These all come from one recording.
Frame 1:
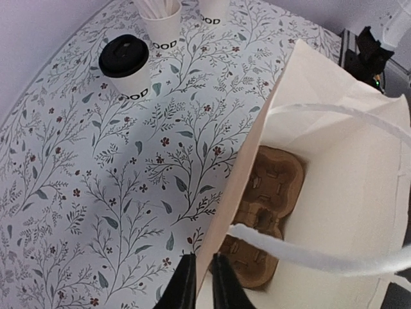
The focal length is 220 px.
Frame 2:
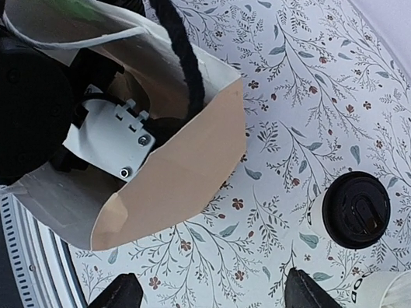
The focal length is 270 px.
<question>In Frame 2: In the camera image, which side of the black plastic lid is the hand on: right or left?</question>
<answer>Left</answer>
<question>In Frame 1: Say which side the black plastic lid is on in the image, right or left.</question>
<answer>Left</answer>
